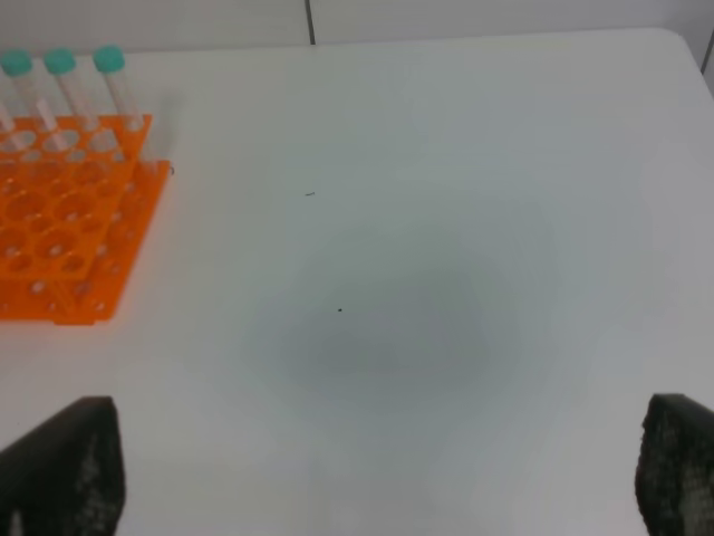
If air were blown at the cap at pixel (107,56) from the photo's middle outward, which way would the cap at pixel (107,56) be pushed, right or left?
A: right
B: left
B: left
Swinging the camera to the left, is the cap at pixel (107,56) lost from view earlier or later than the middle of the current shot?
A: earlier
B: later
B: later
